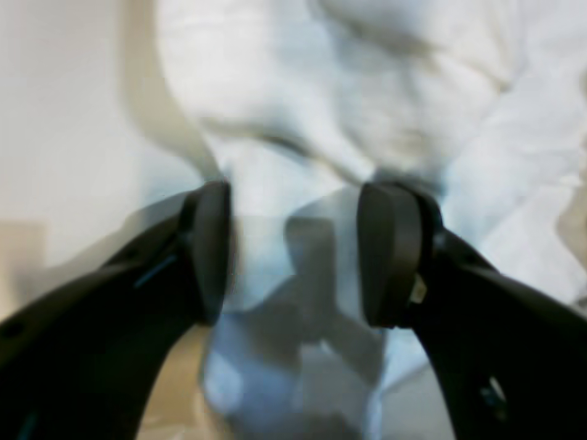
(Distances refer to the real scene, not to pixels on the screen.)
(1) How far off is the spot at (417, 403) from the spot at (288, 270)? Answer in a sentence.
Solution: The spot at (288, 270) and the spot at (417, 403) are 4.1 inches apart.
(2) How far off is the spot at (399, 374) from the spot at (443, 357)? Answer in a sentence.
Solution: The spot at (443, 357) and the spot at (399, 374) are 3.2 inches apart.
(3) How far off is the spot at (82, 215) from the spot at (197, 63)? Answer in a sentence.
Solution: The spot at (197, 63) and the spot at (82, 215) are 2.5 inches apart.
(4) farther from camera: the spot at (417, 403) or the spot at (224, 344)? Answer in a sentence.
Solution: Of the pair the spot at (417, 403) and the spot at (224, 344), the one farther out is the spot at (417, 403).
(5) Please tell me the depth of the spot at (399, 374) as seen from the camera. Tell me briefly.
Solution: The spot at (399, 374) sits 6.1 inches from the camera.
